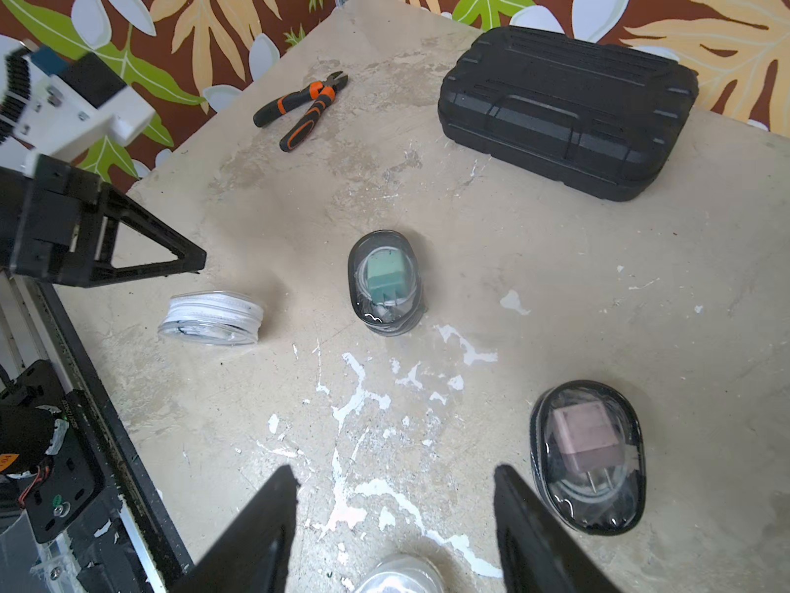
To grab the case, do I steer left or right? Answer in a sentence.
With the gripper as reference, the case sits to the right.
Question for the scene: gripper goes 15 cm ahead in its facing direction — is the case still beyond it? Return a boolean.
True
